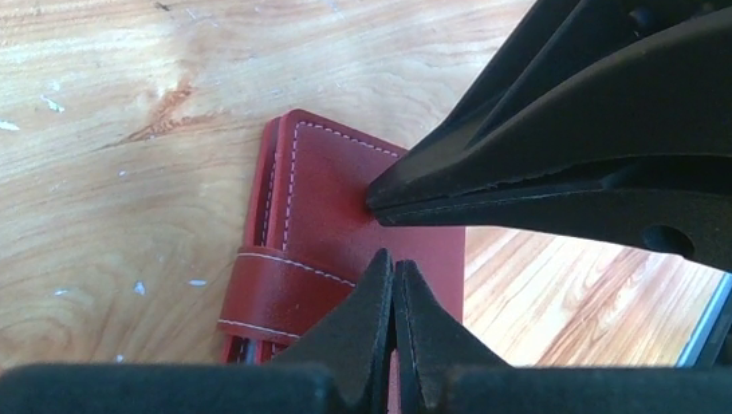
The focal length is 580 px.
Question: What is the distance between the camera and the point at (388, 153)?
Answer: 17.0 centimetres.

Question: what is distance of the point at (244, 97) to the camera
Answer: 16.9 centimetres.

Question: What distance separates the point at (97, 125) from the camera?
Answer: 14.2 centimetres.

